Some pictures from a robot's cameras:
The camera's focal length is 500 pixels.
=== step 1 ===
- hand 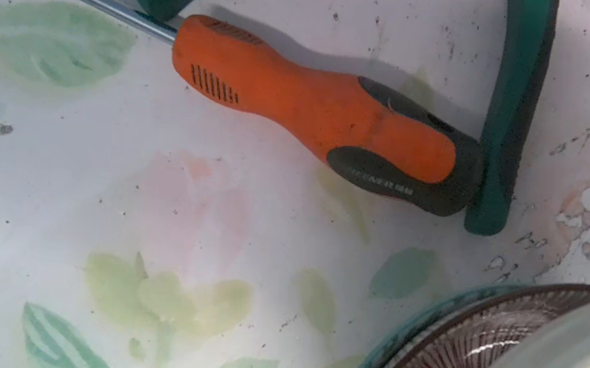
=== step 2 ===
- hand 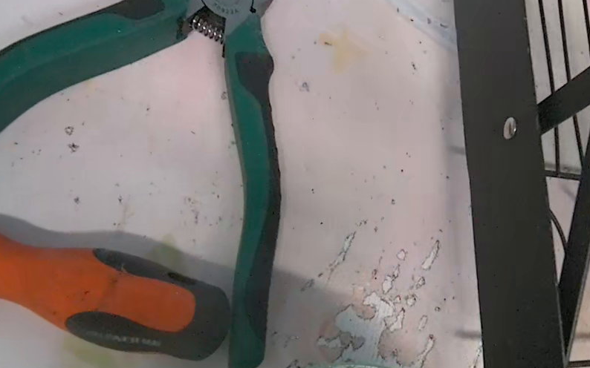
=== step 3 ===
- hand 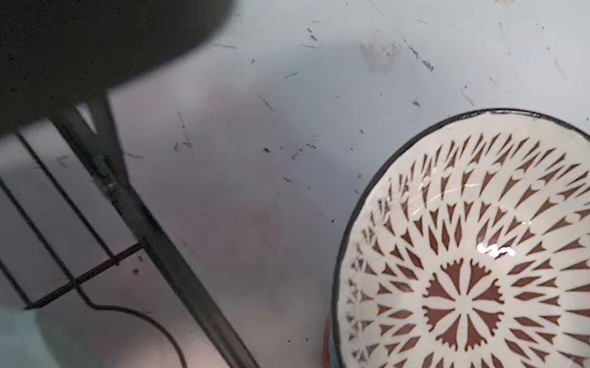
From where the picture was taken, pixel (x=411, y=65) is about 354 mm away.
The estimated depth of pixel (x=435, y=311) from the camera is 181 mm.
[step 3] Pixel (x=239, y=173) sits 300 mm from the camera.
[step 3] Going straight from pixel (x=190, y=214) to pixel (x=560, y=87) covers 290 mm.
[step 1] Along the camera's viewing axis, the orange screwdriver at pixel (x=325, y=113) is 158 mm out.
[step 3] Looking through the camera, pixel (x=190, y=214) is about 286 mm away.
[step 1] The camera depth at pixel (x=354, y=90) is 157 mm.
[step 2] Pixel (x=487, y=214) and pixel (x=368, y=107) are 80 mm apart.
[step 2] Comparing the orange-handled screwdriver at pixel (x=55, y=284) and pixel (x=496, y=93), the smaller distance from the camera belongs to the orange-handled screwdriver at pixel (x=55, y=284).
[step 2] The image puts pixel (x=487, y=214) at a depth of 207 mm.
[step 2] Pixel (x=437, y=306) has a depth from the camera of 227 mm.
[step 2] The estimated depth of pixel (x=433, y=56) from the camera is 273 mm.
